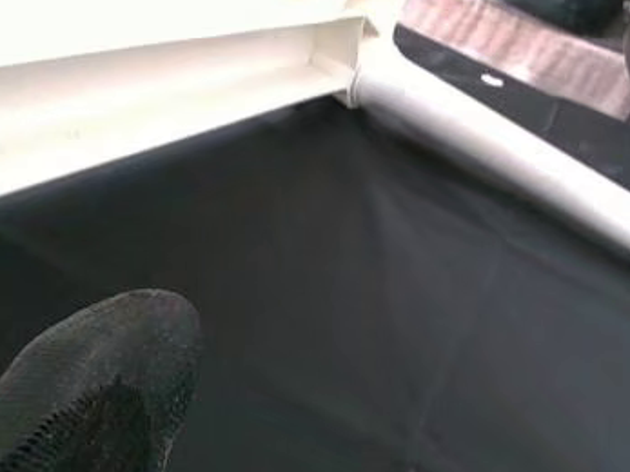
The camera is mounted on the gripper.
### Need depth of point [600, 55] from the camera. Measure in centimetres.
Maybe 108.6 cm.

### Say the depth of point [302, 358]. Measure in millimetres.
Close to 283 mm.

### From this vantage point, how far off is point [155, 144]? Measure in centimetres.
Maybe 32.5 cm.

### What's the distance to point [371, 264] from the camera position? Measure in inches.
14.1 in from the camera.

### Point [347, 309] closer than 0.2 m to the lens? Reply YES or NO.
NO.

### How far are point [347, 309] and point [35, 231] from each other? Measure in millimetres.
Approximately 128 mm.

